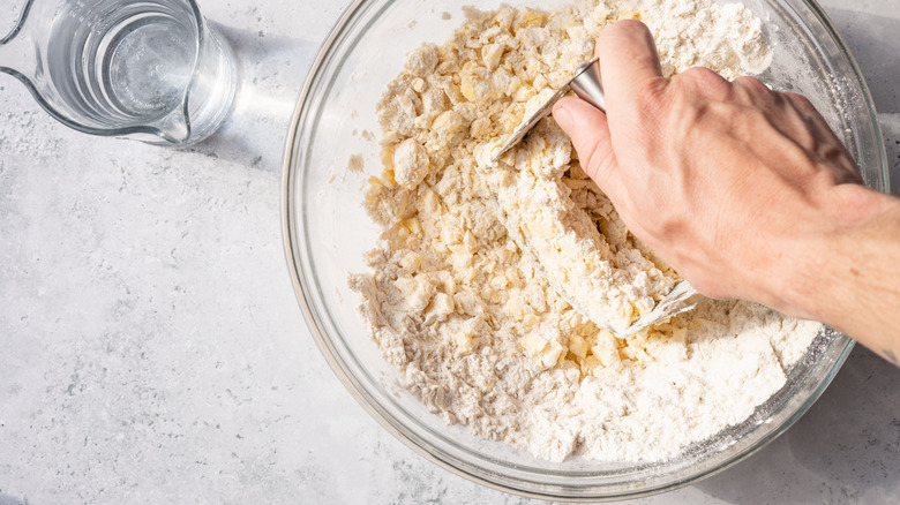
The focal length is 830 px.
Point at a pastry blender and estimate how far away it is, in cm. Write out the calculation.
Pixel: (597, 98)
Endpoints: (557, 91), (650, 324)
Size in the image = √((650 − 557)² + (324 − 91)²) = 251 px
Physical size ≈ 10.5 cm
Depth = focal length × physical size / size in the image = 830 × 10.5 / 251 = 34.7 cm
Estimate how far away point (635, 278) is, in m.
0.364
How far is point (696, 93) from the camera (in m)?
0.303
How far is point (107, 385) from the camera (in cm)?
43.1
